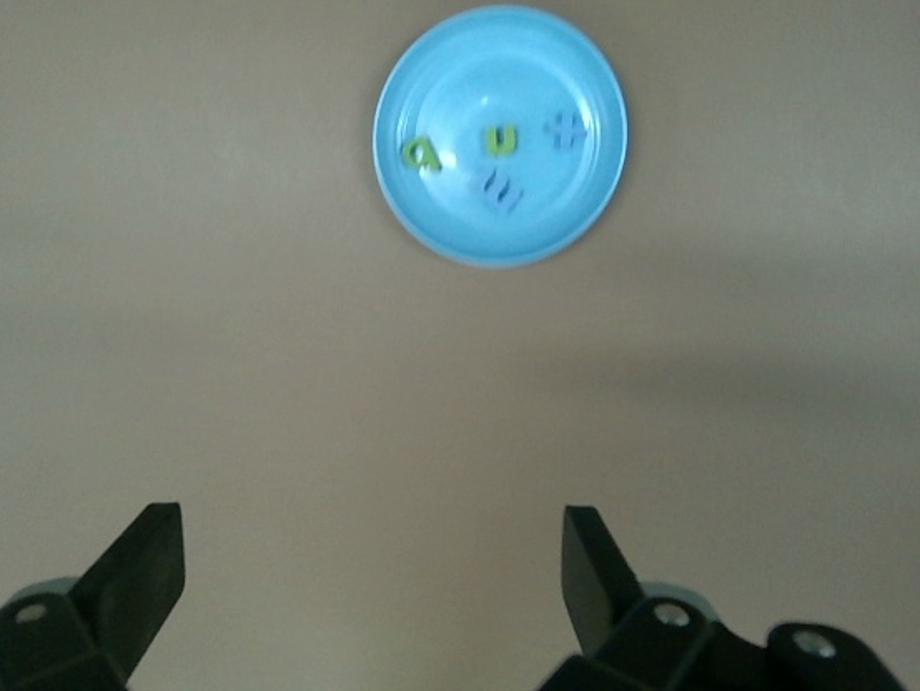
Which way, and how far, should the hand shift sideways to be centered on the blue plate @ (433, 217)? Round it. Right: 1 inch.
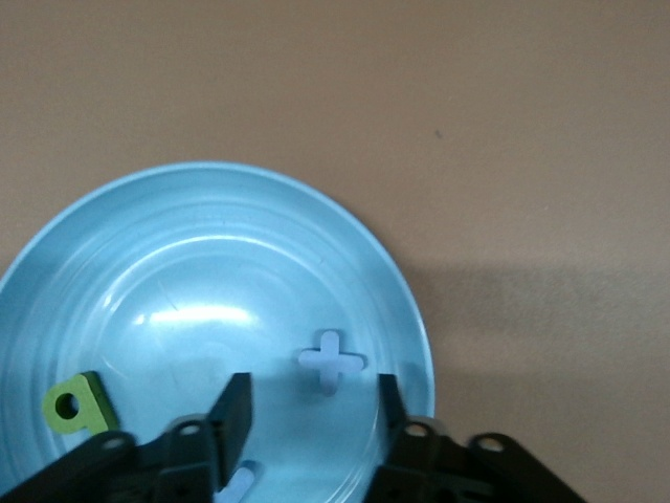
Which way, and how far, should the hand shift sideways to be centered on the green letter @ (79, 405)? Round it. Left: 4 inches.
